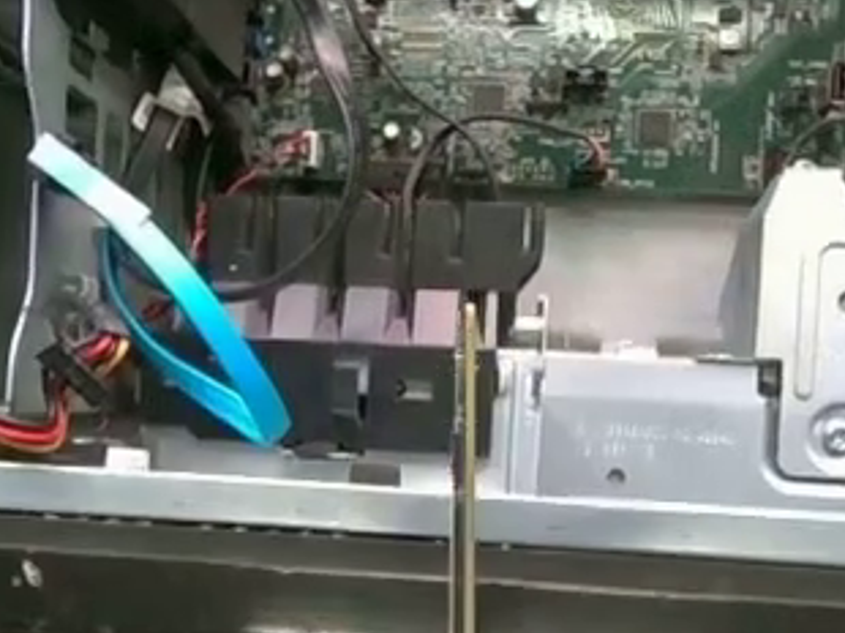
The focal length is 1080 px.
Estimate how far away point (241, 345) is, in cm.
25.4
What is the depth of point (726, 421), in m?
0.30
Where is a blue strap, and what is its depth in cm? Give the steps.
Pixel: (104, 195)
Endpoints: (42, 136), (265, 443)
Size in pixels = sqrt((265 - 42)^2 + (443 - 136)^2) = 379 px
Actual size: about 9.5 cm
Depth = focal length * actual size / size in pixels = 1080 * 9.5 / 379 = 27.1 cm
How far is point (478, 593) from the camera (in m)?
0.23
